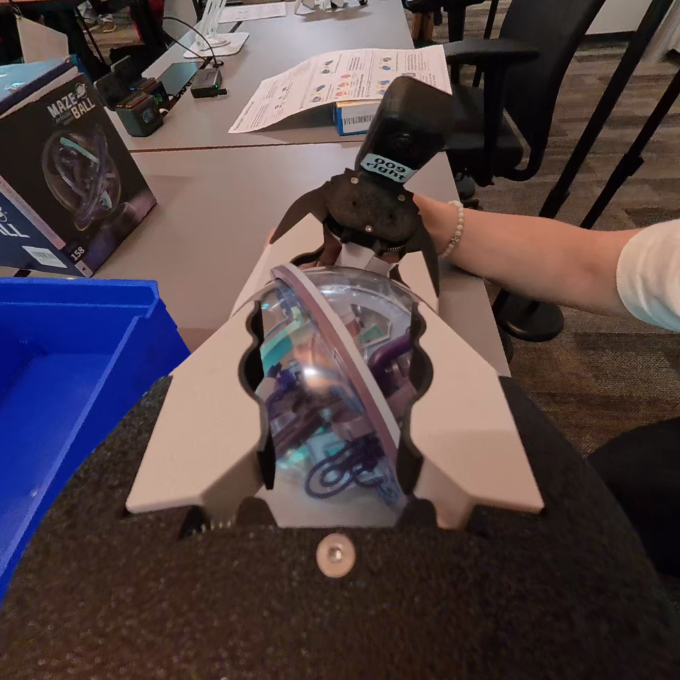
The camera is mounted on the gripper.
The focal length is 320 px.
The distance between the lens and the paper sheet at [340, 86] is 60.4 centimetres.
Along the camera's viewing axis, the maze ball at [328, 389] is 13.5 centimetres out.
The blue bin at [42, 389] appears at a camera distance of 31.5 centimetres.
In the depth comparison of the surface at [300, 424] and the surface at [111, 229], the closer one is the surface at [300, 424].
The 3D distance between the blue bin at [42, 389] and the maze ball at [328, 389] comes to 34.4 centimetres.
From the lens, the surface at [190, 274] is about 40.2 centimetres away.
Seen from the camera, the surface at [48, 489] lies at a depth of 16.7 centimetres.
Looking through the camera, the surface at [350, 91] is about 58.7 centimetres away.
